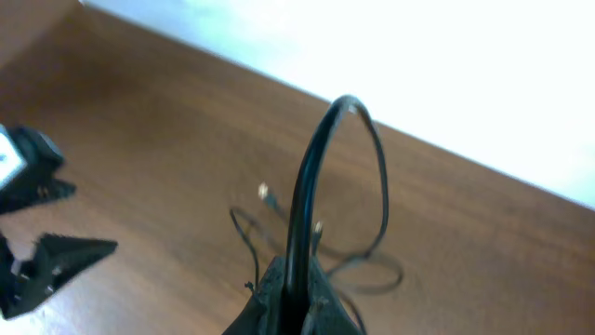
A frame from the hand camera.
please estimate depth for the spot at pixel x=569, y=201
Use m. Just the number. 0.55
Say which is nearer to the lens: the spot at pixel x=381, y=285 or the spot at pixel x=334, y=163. spot at pixel x=381, y=285
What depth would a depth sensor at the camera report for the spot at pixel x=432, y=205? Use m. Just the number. 0.55
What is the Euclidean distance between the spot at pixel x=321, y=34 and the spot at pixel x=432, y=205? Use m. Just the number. 0.37
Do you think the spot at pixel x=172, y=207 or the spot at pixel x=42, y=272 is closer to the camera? spot at pixel x=42, y=272
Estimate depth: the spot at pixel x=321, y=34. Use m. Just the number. 0.52
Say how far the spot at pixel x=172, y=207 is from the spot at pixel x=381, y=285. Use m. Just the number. 0.40
